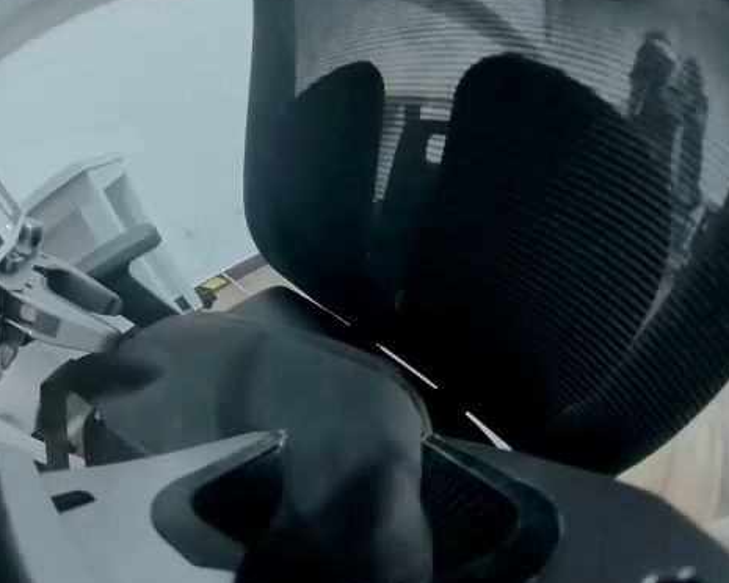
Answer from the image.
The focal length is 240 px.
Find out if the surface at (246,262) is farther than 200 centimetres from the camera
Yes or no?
No
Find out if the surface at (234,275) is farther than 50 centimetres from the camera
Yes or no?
Yes
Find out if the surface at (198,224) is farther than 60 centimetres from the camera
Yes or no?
Yes
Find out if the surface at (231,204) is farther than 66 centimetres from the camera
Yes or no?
Yes
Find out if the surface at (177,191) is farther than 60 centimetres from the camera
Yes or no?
Yes
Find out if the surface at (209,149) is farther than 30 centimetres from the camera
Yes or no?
Yes
